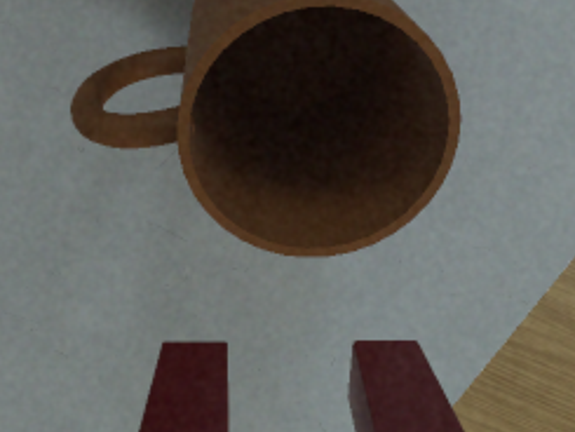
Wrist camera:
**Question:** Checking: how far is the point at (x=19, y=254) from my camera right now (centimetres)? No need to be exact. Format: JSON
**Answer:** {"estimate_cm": 33}

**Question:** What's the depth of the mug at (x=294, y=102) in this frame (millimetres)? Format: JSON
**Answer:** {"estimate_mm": 300}

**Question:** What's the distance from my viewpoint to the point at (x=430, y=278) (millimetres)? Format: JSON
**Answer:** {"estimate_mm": 351}

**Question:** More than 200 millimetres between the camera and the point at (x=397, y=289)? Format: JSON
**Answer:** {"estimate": true}

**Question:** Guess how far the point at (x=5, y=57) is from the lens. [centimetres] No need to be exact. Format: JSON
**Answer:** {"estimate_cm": 28}

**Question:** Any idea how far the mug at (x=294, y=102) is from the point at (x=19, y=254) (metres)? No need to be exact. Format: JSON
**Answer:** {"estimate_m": 0.14}

